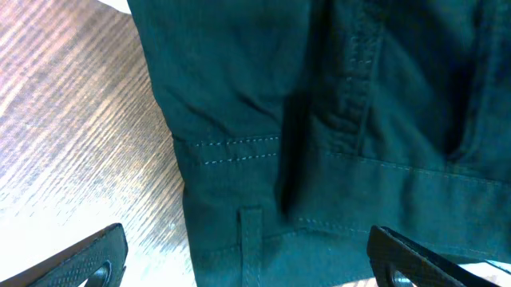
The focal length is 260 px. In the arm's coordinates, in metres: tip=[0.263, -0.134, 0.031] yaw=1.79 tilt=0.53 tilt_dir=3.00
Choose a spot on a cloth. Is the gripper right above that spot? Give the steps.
Cloth: at (309, 119)
Going straight down, the gripper lands at: (240, 220)
Offset right in the image ≈ 0.030 m
Offset up in the image ≈ 0.048 m
Image right, in the arm's axes = (cos(yaw), sin(yaw)) = (cos(1.79), sin(1.79)) = (-0.217, 0.976)
Image up, in the arm's axes = (-sin(yaw), cos(yaw)) = (-0.976, -0.217)
Move = offset right × image right + offset up × image up = 0.030 × (-0.217, 0.976) + 0.048 × (-0.976, -0.217) = (-0.053, 0.019) m
New position = tip + move = (0.263, -0.134) + (-0.053, 0.019) = (0.210, -0.115) m
Length of the move = √((-0.053)² + 0.019²) = 0.056 m
Lined up (within 0.02 m)? 0.056 ≥ 0.02, so no
